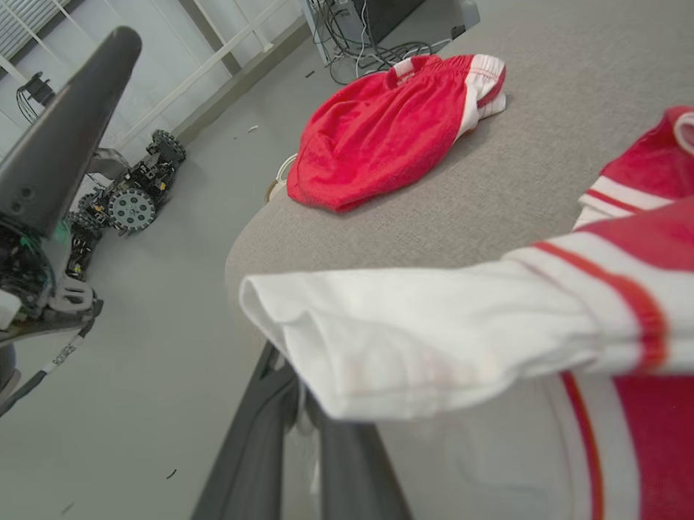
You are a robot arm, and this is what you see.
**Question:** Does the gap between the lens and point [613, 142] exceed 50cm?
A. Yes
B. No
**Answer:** B

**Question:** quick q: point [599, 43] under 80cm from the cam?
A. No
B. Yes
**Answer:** B

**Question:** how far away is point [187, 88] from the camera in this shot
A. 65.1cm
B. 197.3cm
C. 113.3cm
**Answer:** B

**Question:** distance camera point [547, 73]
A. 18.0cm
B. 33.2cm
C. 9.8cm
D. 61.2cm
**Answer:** B

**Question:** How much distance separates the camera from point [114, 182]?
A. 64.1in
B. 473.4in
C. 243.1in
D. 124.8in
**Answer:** A

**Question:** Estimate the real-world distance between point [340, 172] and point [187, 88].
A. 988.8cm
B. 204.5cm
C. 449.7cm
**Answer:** B

